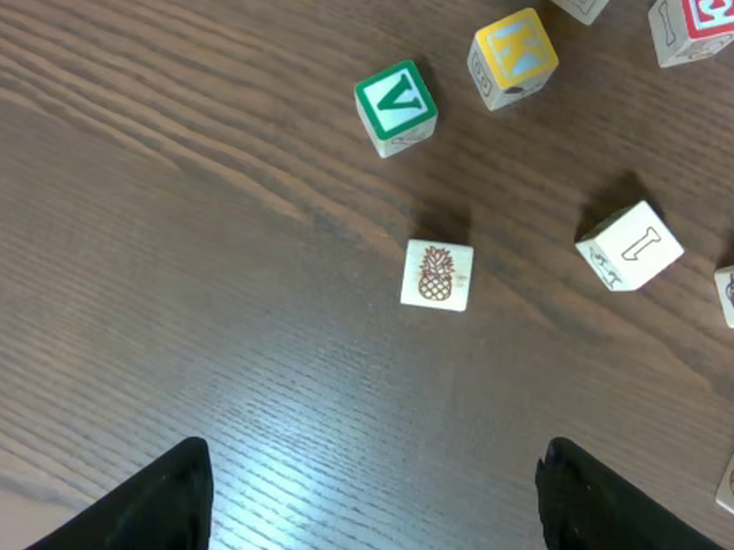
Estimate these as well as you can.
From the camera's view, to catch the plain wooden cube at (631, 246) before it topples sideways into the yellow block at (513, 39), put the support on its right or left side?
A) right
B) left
B)
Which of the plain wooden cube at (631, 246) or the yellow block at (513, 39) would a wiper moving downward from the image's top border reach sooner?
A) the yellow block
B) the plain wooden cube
A)
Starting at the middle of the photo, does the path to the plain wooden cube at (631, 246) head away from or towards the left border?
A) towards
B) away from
B)
